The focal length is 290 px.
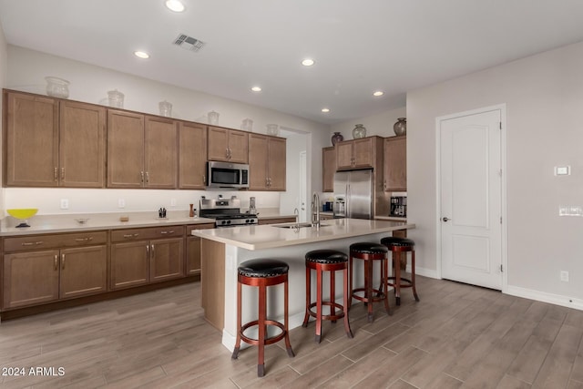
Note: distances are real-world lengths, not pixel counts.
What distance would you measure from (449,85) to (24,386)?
551cm

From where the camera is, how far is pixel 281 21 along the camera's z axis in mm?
2805

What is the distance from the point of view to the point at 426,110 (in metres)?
4.46

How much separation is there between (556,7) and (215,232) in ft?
12.2

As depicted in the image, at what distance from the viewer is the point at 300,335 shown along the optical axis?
2566mm

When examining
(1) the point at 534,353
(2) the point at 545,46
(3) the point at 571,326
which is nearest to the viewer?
(1) the point at 534,353

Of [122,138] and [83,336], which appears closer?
[83,336]

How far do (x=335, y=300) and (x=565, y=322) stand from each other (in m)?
2.25

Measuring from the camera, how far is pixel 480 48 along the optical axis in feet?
10.9

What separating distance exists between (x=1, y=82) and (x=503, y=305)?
607 centimetres

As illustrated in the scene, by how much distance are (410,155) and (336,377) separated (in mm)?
3695

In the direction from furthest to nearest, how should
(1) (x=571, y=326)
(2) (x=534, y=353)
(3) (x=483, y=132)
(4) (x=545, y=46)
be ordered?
(3) (x=483, y=132), (4) (x=545, y=46), (1) (x=571, y=326), (2) (x=534, y=353)

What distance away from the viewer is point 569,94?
3.24 meters

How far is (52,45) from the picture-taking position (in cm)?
329

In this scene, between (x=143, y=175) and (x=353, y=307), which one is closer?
(x=353, y=307)

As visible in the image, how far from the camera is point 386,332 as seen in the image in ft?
8.63

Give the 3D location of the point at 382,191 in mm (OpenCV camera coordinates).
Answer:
(1770, -53, 5570)

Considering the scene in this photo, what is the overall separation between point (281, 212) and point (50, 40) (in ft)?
17.2

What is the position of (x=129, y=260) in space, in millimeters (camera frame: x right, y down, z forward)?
(-2020, 819, 3562)

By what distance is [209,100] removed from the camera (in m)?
4.90

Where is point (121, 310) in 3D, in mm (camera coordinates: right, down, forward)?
(-1879, 1279, 3154)

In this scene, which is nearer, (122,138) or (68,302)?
(68,302)

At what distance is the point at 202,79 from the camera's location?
4.22 metres
